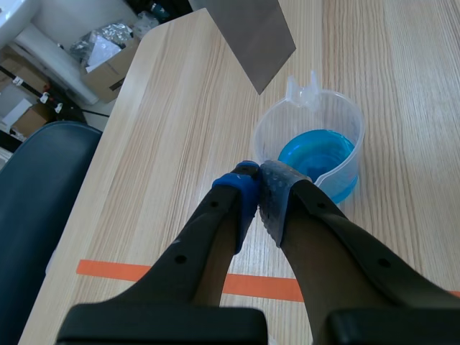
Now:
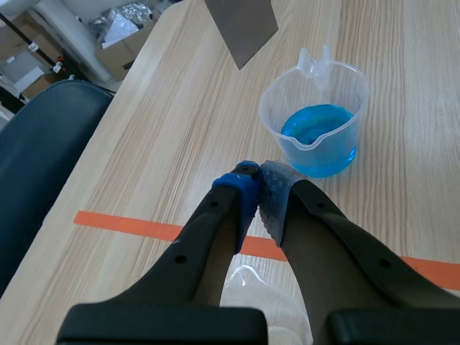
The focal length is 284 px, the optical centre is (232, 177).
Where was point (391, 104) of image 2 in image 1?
[386, 120]
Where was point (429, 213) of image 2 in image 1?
[442, 237]
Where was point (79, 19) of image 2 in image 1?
[60, 46]
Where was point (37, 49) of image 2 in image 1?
[22, 83]
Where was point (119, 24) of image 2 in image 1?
[101, 46]
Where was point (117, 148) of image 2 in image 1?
[112, 188]
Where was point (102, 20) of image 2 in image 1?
[83, 44]
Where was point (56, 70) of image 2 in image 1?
[43, 101]
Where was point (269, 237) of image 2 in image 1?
[278, 276]
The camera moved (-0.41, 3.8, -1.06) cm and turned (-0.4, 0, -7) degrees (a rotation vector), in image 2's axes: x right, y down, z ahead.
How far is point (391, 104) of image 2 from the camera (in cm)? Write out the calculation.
In image 1: (386, 120)
Lens distortion: small
Corrected for the turn = (386, 120) rotated by (0.4, 0, 7) degrees = (392, 137)
Parallax in y = 137 - 104 = 33 px
Pixels from centre = 137 - 177 = -40 px
Depth = (focal length · move down - pixels from centre · move ahead) / parallax = (284 · 3.8 - (-40) · (-1.06)) / 33 = (1079.2 - 42.4) / 33 = 1036.8 / 33 = 31.4 cm
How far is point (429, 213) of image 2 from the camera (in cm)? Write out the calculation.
In image 1: (442, 237)
Lens distortion: small
Corrected for the turn = (442, 237) rotated by (0.4, 0, 7) degrees = (433, 260)
Parallax in y = 260 - 213 = 47 px
Pixels from centre = 260 - 177 = 83 px
Depth = (focal length · move down - pixels from centre · move ahead) / parallax = (284 · 3.8 - 83 · (-1.06)) / 47 = (1079.2 - (-87.98)) / 47 = 1167.18 / 47 = 24.8 cm
